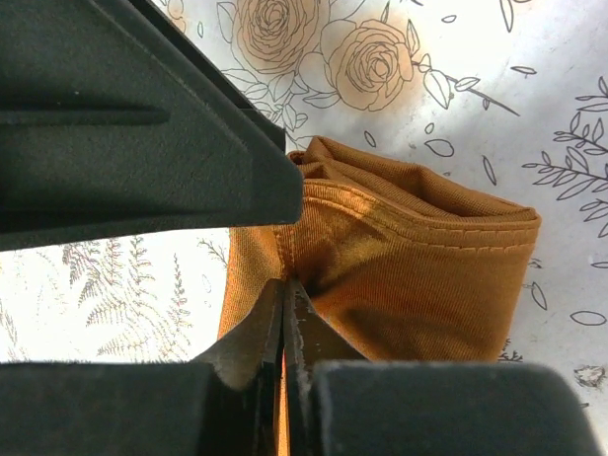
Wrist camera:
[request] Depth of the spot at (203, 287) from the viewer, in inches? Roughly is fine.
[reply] 7 in
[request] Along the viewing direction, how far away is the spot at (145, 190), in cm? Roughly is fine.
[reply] 9 cm
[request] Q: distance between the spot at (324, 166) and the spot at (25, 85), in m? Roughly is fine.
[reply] 0.08 m
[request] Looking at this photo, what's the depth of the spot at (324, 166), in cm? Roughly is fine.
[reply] 13 cm
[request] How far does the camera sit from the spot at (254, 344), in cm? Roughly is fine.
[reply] 9 cm
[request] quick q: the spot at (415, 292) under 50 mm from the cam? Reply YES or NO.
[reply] NO
